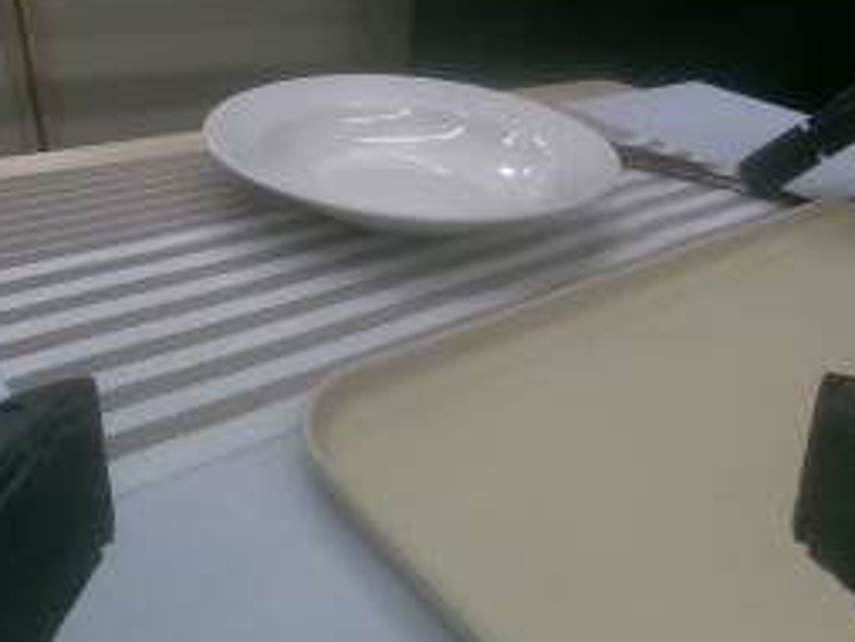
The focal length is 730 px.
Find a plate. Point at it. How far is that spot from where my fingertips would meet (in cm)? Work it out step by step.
Where the fingertips would meet: pixel (442, 400), depth ≈ 11.2 cm
Plate: pixel (413, 153), depth ≈ 43.0 cm
Forward = object depth − fingertip depth = 43.0 − 11.2 = 31.8 cm
Right of the fingertips ≈ 1.4 cm
Down from the fingertips ≈ -12.6 cm
Total distance = √(forward² + right² + down²) = √(31.8² + 1.4² + (-12.6)²) = 34.2 cm
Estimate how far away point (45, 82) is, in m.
1.332
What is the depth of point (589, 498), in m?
0.215
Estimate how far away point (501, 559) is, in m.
0.193
